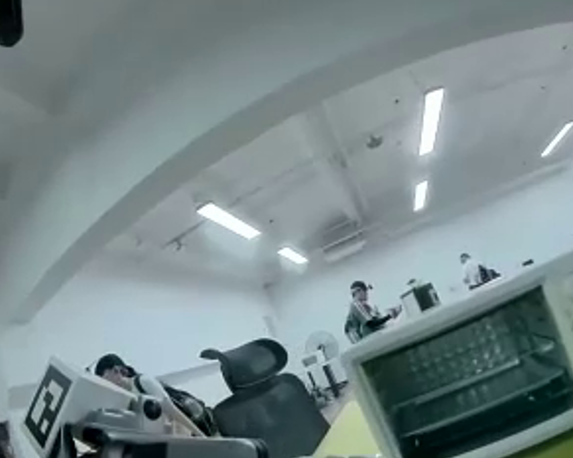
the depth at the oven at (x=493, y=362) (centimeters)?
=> Around 36.5 cm.
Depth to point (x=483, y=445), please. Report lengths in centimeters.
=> Around 31.6 cm.
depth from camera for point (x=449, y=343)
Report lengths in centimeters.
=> Around 39.7 cm.
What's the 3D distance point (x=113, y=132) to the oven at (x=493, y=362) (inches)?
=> Around 85.8 in.
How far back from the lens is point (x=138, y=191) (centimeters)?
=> Around 164.2 cm.
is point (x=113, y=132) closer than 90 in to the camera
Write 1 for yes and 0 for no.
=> 1
